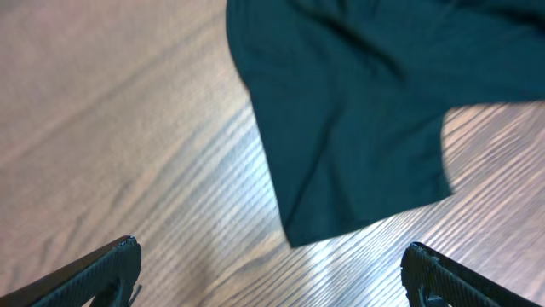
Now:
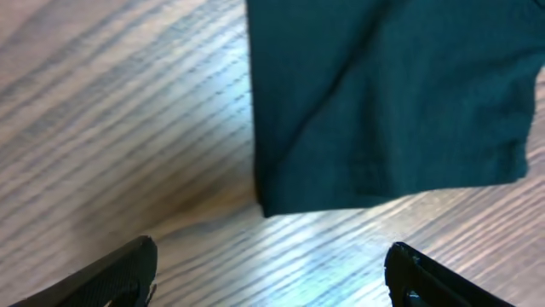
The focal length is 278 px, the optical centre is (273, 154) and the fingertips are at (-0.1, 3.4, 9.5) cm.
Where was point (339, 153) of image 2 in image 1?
[327, 203]
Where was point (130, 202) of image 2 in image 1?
[218, 253]
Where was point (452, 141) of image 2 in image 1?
[398, 181]
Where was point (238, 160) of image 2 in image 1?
[271, 218]
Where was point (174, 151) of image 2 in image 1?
[236, 220]
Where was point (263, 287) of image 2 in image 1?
[301, 295]
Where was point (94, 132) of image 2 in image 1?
[195, 218]
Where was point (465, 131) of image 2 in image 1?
[404, 174]
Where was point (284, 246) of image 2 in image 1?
[309, 266]
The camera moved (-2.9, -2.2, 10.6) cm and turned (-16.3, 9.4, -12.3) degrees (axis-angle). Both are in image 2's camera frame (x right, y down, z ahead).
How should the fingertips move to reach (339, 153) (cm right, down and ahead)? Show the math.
Same point in image 1: (327, 203)
Lens distortion: small
Without the rotation = (327, 203) rotated by (16.3, -9.4, 12.3) degrees = (277, 129)
Shift in x = 277 - 339 = -62 px
Pixels from centre = 277 - 273 = 4 px
Depth = (focal length · move right - pixels from centre · move ahead) / shift = (278 · (-2.9) - 4 · 10.6) / (-62) = (-806.2 - 42.4) / (-62) = -848.6 / (-62) = 13.7 cm
Right of the camera = (x - centre x) · depth / focal length = (339 - 273) · 13.7 / 278 = 3.3 cm
Down from the camera = (y - centre y) · depth / focal length = (153 - 154) · 13.7 / 278 = 0.0 cm
From the fingertips = (right, down, depth) - fingertips = (3.3, 0.0, 13.7) - (-0.1, 3.4, 9.5) = (3.4, -3.4, 4.2) cm
Is that point where the fingertips would close? no
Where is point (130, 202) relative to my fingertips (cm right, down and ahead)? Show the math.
Same point in image 1: (218, 253)
Lens distortion: small
Without the rotation = (218, 253) rotated by (16.3, -9.4, 12.3) degrees = (161, 155)
Shift in y = 155 - 202 = -47 px
Pixels from centre = 155 - 154 = 1 px
Depth = (focal length · move down - pixels from centre · move ahead) / shift = (278 · (-2.2) - 1 · 10.6) / (-47) = (-611.6 - 10.6) / (-47) = -622.2 / (-47) = 13.2 cm
Right of the camera = (x - centre x) · depth / focal length = (130 - 273) · 13.2 / 278 = -6.8 cm
Down from the camera = (y - centre y) · depth / focal length = (202 - 154) · 13.2 / 278 = 2.3 cm
From the fingertips = (right, down, depth) - fingertips = (-6.8, 2.3, 13.2) - (-0.1, 3.4, 9.5) = (-6.7, -1.1, 3.7) cm
Is that point where the fingertips would close? no
